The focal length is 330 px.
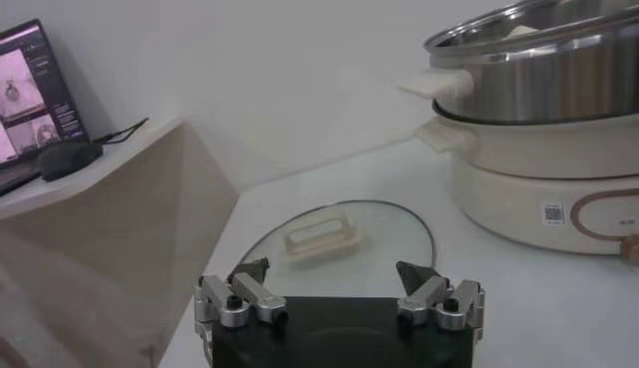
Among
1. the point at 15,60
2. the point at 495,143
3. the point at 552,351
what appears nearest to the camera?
the point at 552,351

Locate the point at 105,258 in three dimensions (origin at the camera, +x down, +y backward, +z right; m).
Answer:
(0.197, -0.878, -0.582)

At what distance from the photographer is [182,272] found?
894mm

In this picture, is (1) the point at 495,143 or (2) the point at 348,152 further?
(2) the point at 348,152

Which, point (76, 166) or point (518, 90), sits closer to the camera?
point (518, 90)

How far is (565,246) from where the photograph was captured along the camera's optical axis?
12.59 inches

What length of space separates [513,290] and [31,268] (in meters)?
1.154

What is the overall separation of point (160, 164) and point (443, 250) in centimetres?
65.3

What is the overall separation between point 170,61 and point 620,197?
29.09 inches

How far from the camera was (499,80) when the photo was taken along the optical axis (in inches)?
11.06

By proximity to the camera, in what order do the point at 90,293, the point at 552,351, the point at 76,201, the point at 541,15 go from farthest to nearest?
the point at 90,293 → the point at 76,201 → the point at 541,15 → the point at 552,351

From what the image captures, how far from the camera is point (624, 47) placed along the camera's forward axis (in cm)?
22.5

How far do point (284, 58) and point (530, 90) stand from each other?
498mm

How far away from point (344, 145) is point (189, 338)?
1.576 feet

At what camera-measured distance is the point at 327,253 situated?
1.459 ft

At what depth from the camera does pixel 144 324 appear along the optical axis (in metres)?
0.982

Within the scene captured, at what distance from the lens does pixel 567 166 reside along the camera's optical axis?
28.1 cm

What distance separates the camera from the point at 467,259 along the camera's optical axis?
0.371 metres

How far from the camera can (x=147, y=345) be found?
1.022 meters

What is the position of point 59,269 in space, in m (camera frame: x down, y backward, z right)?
(0.232, -0.897, -0.723)

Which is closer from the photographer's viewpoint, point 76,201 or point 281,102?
point 281,102

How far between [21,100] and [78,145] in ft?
1.035

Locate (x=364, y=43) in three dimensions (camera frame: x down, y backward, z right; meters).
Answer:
(-0.278, -0.644, 0.086)
